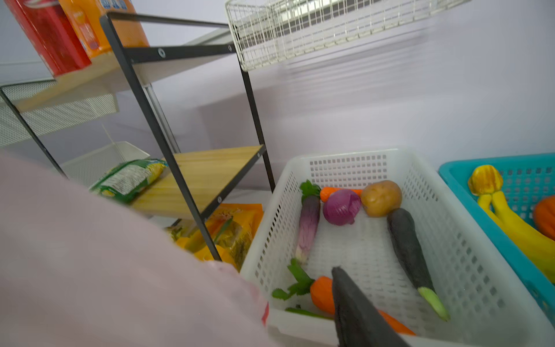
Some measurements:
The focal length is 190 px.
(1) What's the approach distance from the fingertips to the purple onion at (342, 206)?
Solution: 22.7 centimetres in the pointing direction.
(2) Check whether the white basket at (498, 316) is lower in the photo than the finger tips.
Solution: Yes.
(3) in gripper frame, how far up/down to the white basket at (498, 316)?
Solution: The gripper's vertical error to the white basket at (498, 316), expressed in its own frame, is 9.7 centimetres down.
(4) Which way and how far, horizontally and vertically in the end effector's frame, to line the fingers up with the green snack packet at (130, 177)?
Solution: Shift 24.2 centimetres to the left and 7.6 centimetres down.
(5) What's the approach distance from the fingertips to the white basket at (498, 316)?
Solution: 3.3 centimetres in the pointing direction.
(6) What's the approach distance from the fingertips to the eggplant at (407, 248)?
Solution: 13.9 centimetres in the pointing direction.
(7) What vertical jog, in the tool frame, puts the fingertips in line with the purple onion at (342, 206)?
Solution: The up/down offset of the purple onion at (342, 206) from the tool axis, in gripper coordinates, is 13.3 centimetres down.
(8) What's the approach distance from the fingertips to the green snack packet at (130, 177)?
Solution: 23.0 centimetres in the pointing direction.
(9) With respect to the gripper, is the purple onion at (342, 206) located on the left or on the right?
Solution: I'm going with right.
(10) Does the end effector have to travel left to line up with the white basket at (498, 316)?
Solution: no
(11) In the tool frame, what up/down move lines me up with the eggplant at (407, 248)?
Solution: The gripper's vertical error to the eggplant at (407, 248), expressed in its own frame, is 13.8 centimetres down.
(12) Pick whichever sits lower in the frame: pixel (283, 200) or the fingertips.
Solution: The fingertips are lower in the frame.
